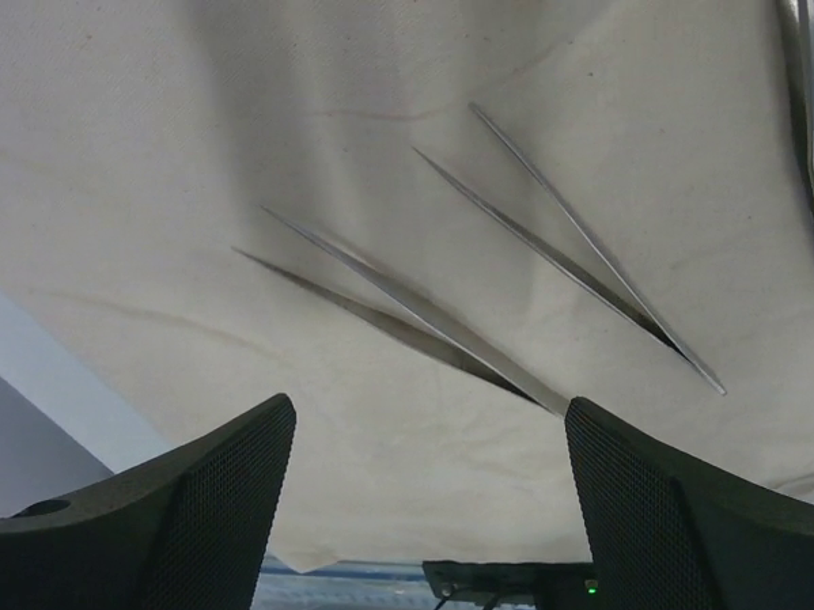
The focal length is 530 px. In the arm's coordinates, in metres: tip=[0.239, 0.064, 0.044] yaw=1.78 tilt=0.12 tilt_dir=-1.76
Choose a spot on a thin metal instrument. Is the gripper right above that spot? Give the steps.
Thin metal instrument: pixel (492, 125)
Spot straight below the gripper: (440, 322)
Gap right in the picture: about 0.011 m
Gap up in the picture: about 0.067 m
Picture right, in the arm's axes = (cos(yaw), sin(yaw)) = (cos(1.78), sin(1.78)) = (-0.208, 0.978)
Picture up, in the arm's axes = (-sin(yaw), cos(yaw)) = (-0.978, -0.208)
Move = gap right * picture right + gap up * picture up = 0.011 * (-0.208, 0.978) + 0.067 * (-0.978, -0.208) = (-0.068, -0.003) m
Goal = tip + move = (0.239, 0.064) + (-0.068, -0.003) = (0.171, 0.061) m
Length of the move = sqrt((-0.068)^2 + (-0.003)^2) = 0.068 m
Lined up (within 0.02 m)? 0.068 >= 0.02, so no
